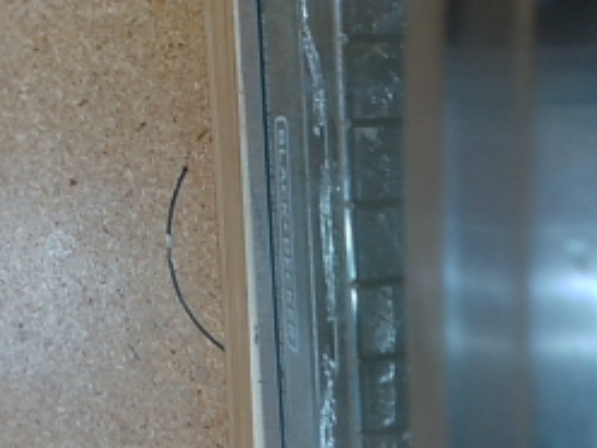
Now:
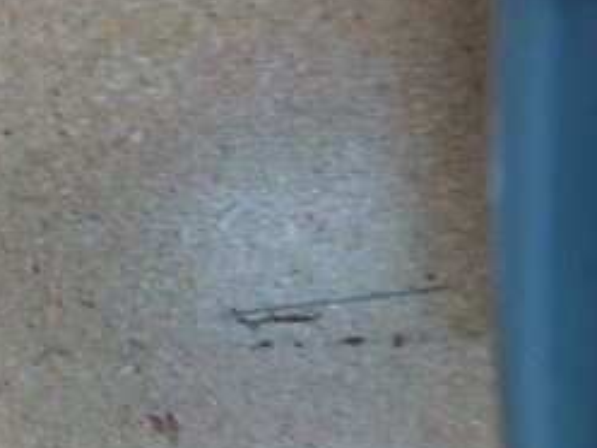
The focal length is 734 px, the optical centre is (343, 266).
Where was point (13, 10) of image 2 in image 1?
out of view
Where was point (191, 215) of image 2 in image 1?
out of view
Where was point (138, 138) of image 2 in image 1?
out of view
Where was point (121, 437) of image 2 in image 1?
out of view
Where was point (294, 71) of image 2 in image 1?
out of view
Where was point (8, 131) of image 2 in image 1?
out of view
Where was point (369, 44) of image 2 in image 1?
out of view
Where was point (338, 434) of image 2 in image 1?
out of view
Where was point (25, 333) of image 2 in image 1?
out of view
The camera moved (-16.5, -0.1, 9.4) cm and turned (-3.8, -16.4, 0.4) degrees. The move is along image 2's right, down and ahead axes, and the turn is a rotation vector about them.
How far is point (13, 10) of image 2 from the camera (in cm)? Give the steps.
Same point in image 1: out of view, so can't triangulate
Depth ≈ 18.2 cm
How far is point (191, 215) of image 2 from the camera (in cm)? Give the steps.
Same point in image 1: out of view, so can't triangulate
Depth ≈ 19.4 cm
